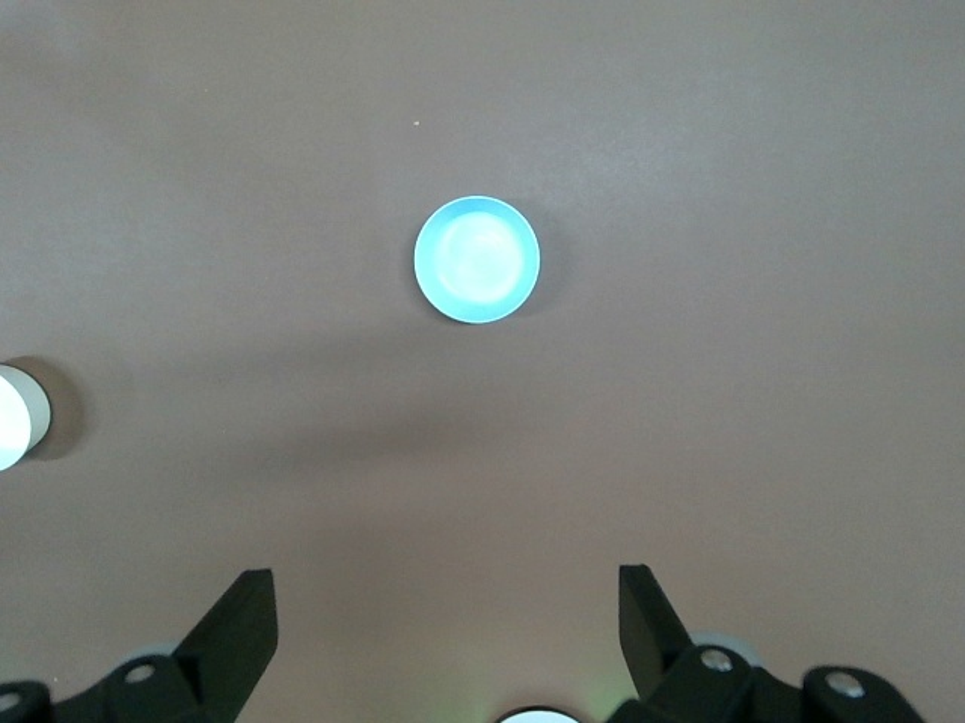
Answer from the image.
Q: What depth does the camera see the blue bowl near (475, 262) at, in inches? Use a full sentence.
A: Measured from the camera, the blue bowl near (475, 262) is 23.5 in away.
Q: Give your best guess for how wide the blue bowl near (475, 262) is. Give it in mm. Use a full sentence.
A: The width across the blue bowl near (475, 262) works out to 126 mm.
